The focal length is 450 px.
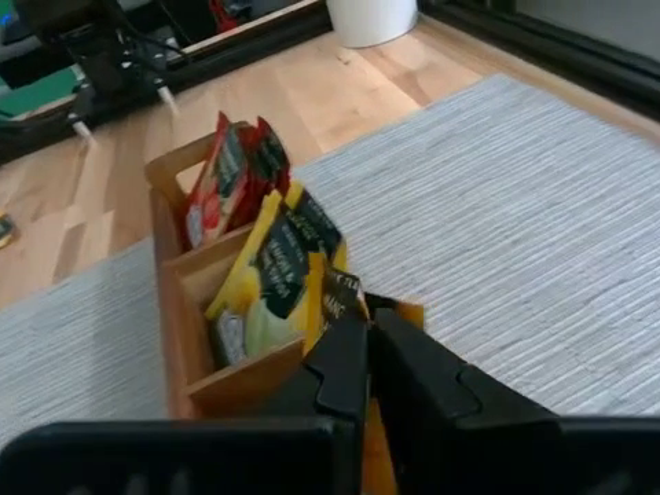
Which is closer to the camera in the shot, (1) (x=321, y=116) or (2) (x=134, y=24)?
(1) (x=321, y=116)

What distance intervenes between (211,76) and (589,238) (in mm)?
474

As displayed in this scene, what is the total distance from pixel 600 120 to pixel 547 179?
66 millimetres

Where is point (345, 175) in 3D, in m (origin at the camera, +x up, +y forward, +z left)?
(0.051, 0.315, -0.011)

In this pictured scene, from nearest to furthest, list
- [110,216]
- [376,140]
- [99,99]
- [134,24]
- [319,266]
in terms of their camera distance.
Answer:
[319,266] → [376,140] → [110,216] → [99,99] → [134,24]

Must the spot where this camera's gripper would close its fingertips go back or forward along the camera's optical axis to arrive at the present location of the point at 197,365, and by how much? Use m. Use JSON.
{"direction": "forward", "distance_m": 0.071}

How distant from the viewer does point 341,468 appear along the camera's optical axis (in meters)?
0.04

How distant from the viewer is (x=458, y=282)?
0.22 metres

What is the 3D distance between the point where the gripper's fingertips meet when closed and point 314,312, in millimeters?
47

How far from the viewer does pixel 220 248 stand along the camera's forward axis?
219 millimetres

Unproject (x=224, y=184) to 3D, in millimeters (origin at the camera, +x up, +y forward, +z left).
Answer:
(32, 230, 54)

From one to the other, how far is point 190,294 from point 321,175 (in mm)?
145

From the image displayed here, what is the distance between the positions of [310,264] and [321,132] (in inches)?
9.00

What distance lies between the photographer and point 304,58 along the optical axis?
511 millimetres

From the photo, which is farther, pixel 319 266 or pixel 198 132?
pixel 198 132

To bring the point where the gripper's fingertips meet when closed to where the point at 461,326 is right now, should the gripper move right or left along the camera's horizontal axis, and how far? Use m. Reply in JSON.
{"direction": "right", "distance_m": 0.048}

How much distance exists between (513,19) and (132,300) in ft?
1.28

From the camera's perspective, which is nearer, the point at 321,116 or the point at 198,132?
the point at 321,116

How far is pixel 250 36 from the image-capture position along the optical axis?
56.5cm

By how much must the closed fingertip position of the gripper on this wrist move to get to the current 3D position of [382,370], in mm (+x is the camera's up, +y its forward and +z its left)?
(-6, -19, 0)

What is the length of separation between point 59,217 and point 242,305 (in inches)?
11.27

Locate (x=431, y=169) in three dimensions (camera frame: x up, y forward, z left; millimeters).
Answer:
(51, 293, -66)

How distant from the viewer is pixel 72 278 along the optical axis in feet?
1.05

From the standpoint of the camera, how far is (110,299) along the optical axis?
289 mm

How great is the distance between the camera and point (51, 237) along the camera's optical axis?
0.37 m

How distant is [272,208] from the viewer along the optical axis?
0.668 ft

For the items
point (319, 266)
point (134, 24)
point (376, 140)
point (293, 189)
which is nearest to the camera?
point (319, 266)
